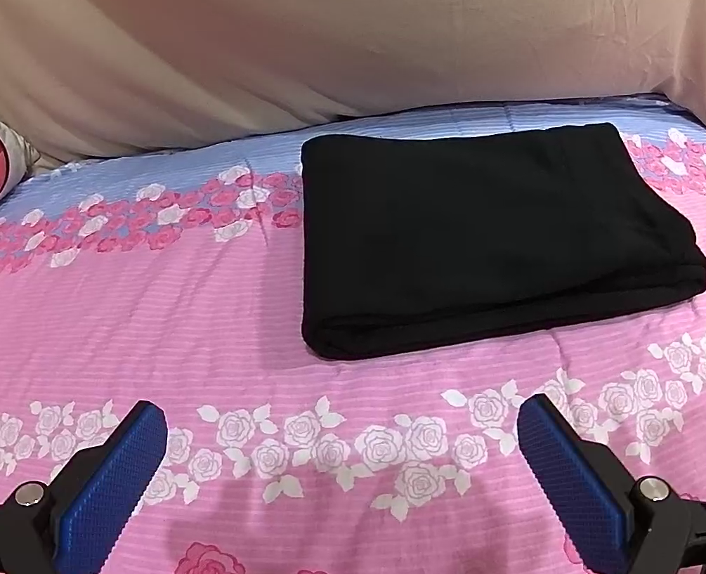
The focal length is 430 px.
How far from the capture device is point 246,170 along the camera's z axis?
45.8cm

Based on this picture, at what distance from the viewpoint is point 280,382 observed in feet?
0.833

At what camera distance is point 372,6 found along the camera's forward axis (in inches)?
13.32

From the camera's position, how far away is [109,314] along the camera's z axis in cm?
31.2

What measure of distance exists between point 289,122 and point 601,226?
14.75 inches

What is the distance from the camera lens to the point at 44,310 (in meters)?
0.320

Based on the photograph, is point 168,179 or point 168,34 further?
point 168,179

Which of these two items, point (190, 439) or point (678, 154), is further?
point (678, 154)

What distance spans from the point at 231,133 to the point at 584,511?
1.736 ft

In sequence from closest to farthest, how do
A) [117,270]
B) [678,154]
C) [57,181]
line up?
[117,270] < [678,154] < [57,181]

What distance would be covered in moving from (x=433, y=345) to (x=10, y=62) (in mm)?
589

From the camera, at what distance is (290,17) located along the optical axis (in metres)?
0.348

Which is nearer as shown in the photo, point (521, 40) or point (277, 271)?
point (277, 271)

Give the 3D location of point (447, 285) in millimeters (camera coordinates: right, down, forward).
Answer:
(55, -1, 247)

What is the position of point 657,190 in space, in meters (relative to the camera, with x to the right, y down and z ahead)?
(0.320, -0.097, 0.363)

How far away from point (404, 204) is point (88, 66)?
41.2 centimetres

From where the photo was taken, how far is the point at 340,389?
247 mm

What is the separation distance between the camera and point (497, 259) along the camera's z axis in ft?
0.839

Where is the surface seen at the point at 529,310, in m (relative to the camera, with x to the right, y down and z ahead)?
(0.108, 0.015, 0.250)

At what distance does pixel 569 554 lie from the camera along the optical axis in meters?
0.160

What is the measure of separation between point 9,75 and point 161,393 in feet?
1.610

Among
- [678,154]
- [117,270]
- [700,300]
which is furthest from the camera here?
[678,154]

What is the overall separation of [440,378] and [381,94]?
0.338 m
